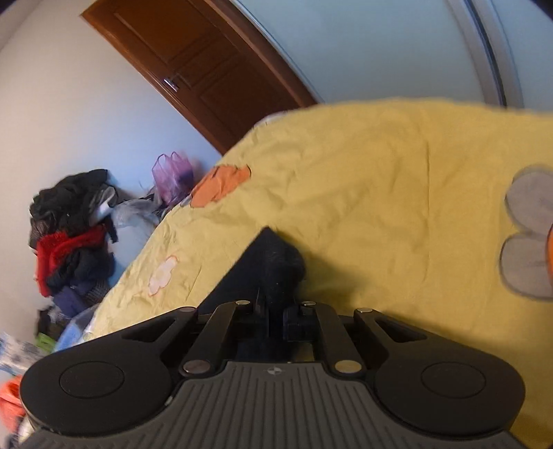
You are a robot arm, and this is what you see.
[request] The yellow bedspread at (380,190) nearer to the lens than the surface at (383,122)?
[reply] Yes
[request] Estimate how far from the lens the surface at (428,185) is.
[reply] Looks like 0.13m.
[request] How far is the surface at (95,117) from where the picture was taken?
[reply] Around 1.55m.
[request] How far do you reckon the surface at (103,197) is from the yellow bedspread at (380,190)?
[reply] Estimated: 1.95m.
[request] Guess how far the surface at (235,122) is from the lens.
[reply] The camera is 1.97m from the surface at (235,122).
